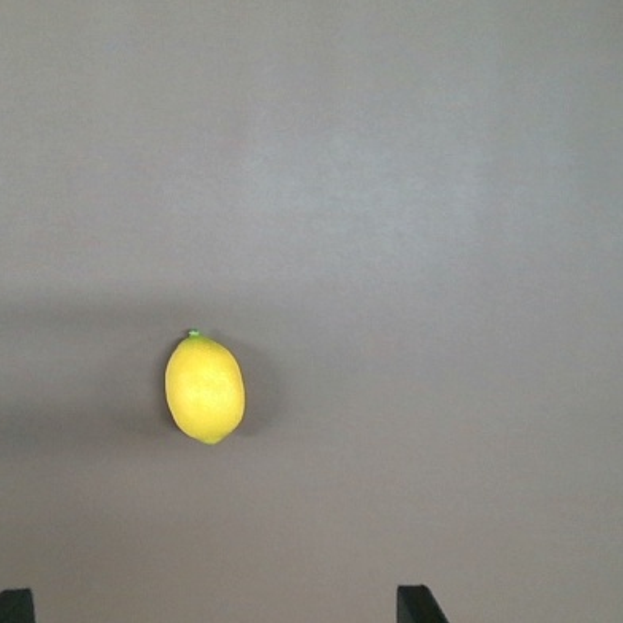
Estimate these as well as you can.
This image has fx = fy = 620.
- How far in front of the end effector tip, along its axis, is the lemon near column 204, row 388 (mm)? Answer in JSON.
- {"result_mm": 321}
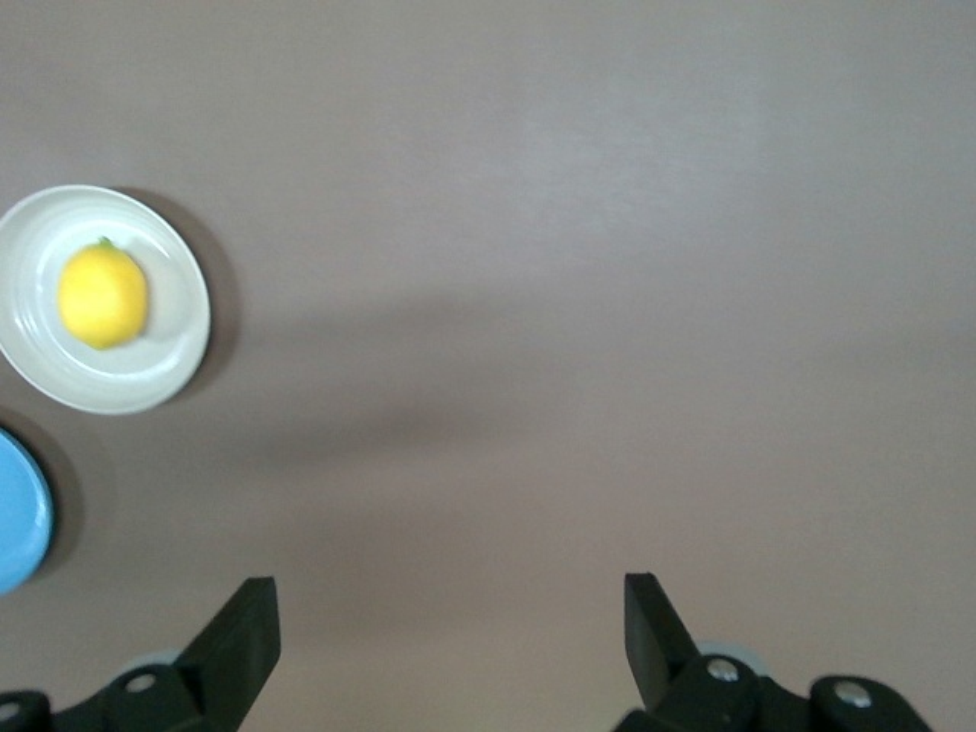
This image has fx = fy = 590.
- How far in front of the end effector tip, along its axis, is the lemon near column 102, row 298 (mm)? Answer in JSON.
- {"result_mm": 322}
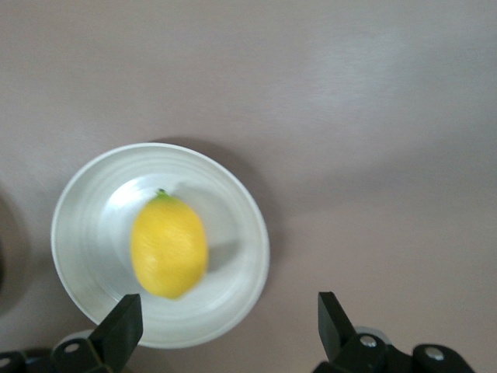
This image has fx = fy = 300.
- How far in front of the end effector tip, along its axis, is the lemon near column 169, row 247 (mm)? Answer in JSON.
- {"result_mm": 71}
